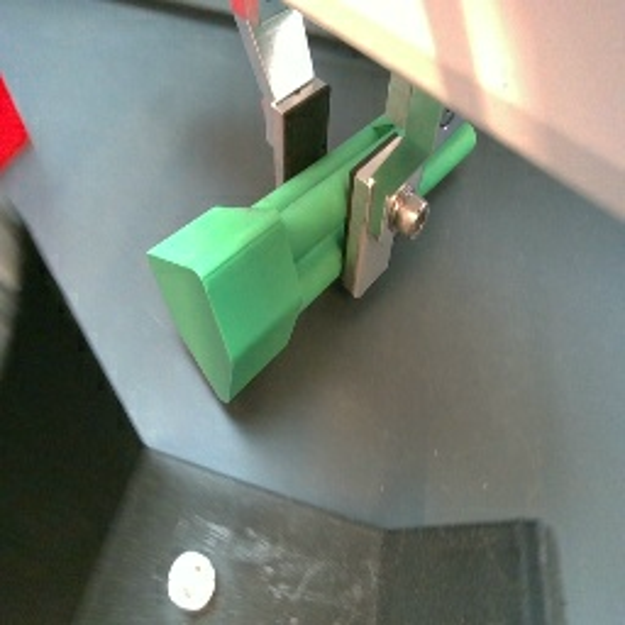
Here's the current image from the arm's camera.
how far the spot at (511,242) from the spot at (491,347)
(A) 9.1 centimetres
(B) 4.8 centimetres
B
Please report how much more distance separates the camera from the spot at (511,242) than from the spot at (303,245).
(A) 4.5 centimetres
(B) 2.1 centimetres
A
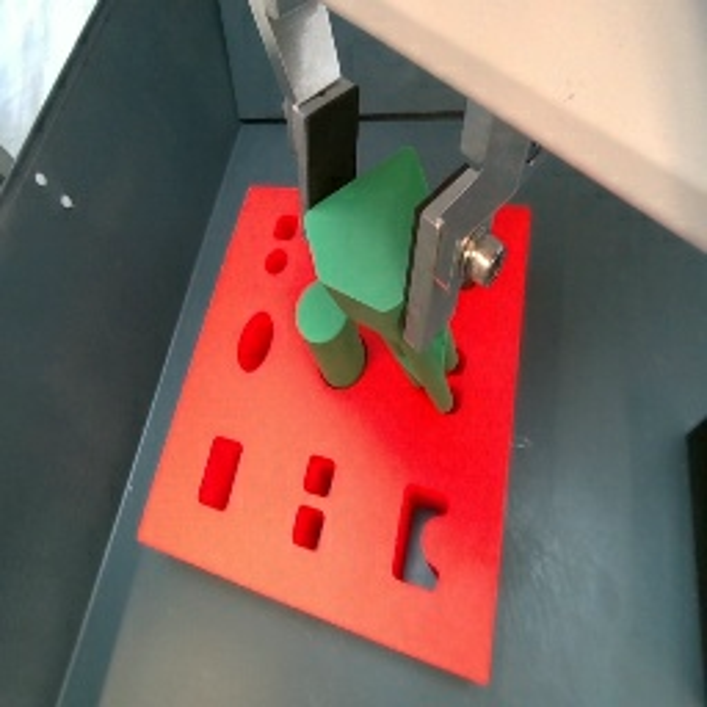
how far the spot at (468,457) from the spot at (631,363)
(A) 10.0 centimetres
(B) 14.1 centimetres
B
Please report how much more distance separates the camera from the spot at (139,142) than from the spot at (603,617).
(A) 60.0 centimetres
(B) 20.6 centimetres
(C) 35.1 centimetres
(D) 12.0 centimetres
D
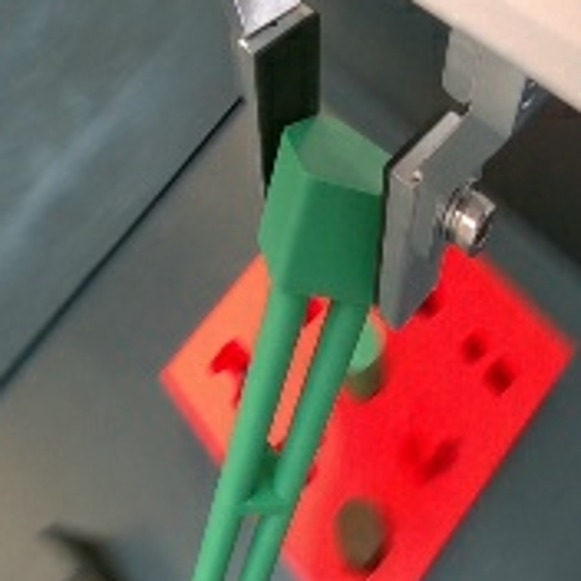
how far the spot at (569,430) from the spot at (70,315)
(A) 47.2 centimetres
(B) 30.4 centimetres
A
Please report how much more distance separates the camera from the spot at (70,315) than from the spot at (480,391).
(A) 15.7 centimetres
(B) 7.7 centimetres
A
